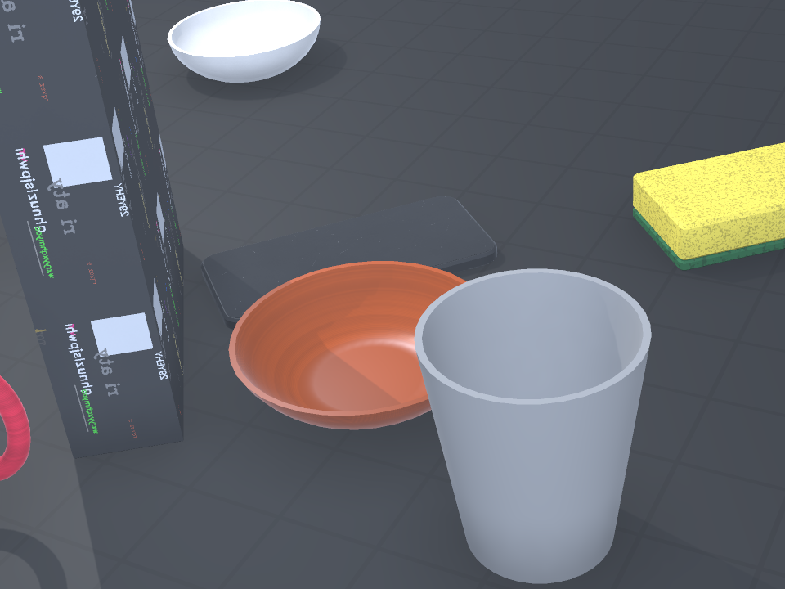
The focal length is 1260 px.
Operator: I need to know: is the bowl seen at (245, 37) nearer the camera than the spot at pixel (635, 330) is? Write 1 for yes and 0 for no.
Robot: 0
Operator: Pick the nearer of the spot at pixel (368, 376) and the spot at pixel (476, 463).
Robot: The spot at pixel (476, 463).
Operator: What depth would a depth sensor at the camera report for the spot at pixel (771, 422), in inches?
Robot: Approx. 23 inches.
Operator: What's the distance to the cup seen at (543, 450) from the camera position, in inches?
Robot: Approx. 18 inches.
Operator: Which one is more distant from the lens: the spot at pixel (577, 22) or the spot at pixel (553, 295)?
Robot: The spot at pixel (577, 22).
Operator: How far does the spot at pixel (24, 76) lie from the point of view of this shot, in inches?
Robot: Approx. 20 inches.
